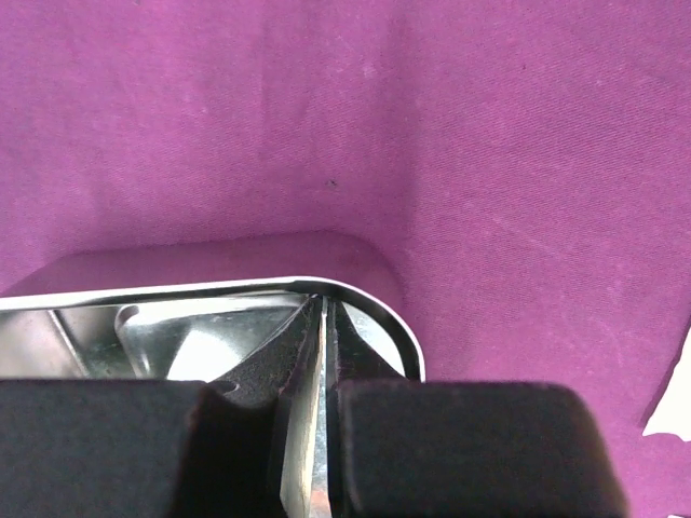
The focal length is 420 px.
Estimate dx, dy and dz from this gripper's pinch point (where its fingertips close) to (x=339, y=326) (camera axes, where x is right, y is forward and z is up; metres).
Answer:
(0.006, -0.033, 0.000)

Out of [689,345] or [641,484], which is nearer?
[689,345]

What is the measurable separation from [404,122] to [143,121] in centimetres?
8.2

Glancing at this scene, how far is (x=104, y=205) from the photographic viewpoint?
148 millimetres

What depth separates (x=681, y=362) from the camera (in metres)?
0.147

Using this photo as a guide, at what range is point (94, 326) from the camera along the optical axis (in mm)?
174

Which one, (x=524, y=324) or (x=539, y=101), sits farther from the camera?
(x=524, y=324)

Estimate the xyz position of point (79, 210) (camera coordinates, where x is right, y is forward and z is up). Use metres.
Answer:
(-0.095, 0.150, 0.016)

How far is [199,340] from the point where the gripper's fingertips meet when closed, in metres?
0.060

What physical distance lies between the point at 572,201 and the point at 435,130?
0.048 meters

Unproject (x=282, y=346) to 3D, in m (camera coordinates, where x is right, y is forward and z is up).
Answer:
(-0.014, 0.099, -0.021)

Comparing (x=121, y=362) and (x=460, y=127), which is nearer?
(x=460, y=127)

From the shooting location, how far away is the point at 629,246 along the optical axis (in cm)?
13.2

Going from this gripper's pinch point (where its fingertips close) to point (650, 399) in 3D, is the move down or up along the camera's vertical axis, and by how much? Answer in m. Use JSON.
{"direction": "down", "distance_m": 0.035}

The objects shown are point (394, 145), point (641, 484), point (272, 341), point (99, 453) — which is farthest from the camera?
point (641, 484)

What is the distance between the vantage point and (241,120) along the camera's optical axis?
128 mm

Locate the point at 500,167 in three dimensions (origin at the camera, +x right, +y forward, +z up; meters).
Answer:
(0.047, 0.125, 0.027)

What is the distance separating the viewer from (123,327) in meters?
0.173

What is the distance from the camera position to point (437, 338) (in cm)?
15.7

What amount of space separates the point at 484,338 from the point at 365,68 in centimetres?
10.2

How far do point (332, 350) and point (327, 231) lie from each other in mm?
50

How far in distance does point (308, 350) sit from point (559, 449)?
78mm

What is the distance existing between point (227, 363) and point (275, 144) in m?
0.097

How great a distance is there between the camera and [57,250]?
0.522 feet

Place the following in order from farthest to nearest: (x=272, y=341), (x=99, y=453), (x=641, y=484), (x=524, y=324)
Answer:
(x=641, y=484) → (x=524, y=324) → (x=272, y=341) → (x=99, y=453)

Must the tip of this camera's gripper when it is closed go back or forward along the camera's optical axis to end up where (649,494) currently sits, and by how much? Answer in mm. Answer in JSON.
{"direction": "forward", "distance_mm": 32}

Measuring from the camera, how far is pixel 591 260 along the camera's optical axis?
0.136 metres
